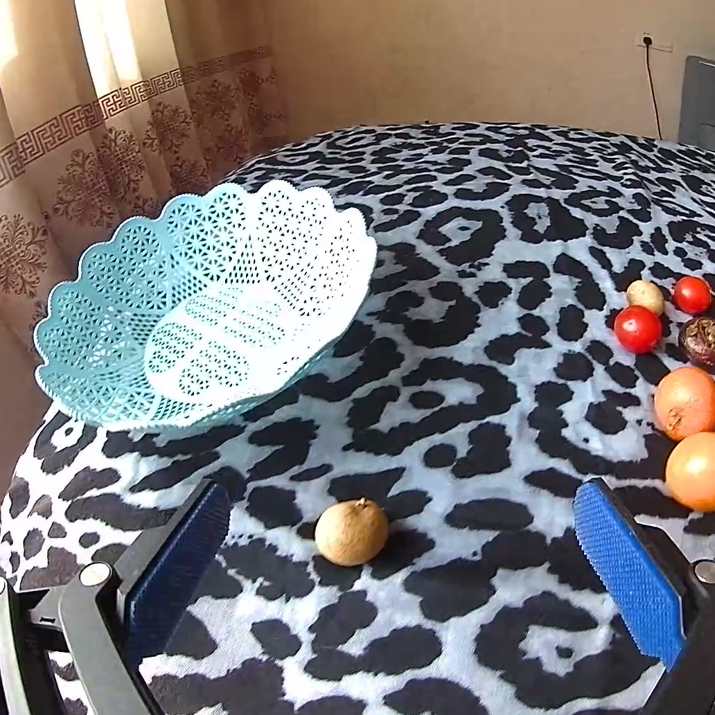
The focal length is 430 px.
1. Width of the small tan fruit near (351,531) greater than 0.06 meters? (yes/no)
no
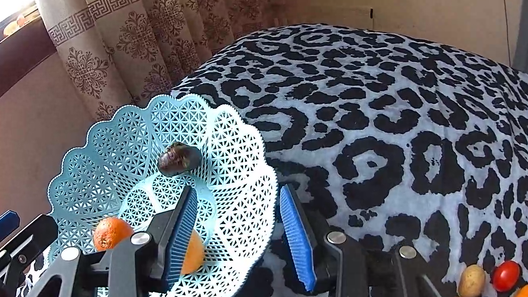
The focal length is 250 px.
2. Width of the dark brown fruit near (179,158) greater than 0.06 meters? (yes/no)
no
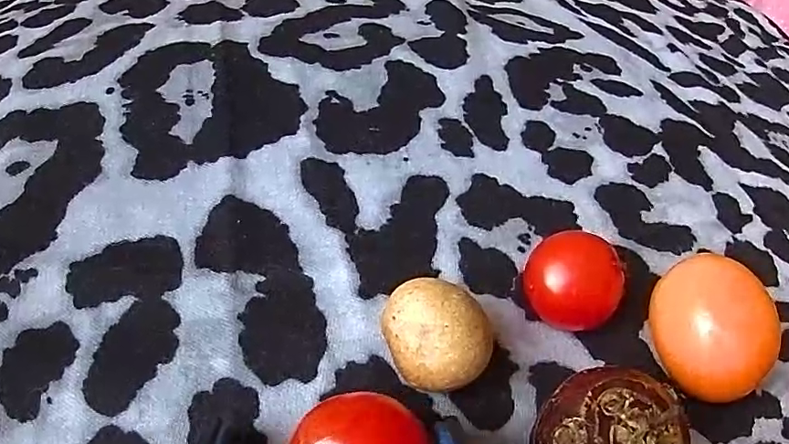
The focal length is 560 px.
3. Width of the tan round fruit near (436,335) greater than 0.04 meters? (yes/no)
no
